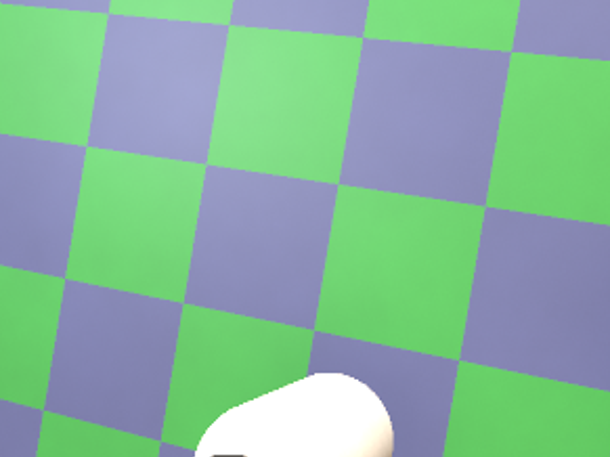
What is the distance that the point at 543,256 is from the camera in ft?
0.814

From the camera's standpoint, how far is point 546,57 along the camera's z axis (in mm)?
252

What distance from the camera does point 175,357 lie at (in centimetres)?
29.8

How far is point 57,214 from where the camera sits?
12.66 inches

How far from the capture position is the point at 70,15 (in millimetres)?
325

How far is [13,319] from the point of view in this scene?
32.7 centimetres

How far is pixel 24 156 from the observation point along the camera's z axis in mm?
329

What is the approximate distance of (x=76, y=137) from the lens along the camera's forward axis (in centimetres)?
32.0

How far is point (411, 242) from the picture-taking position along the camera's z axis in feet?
0.871
